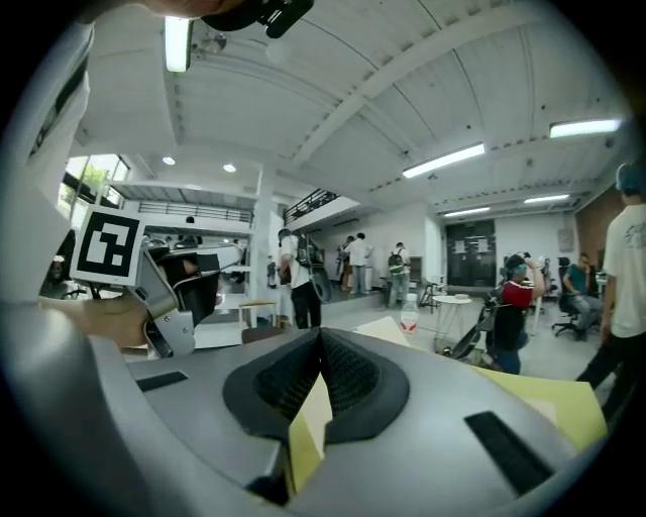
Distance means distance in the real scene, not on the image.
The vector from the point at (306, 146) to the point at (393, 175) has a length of 5.4 ft.
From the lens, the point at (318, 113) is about 4.8 ft away.
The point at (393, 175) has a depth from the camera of 8.3 ft.
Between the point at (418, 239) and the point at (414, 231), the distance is 0.8 ft.
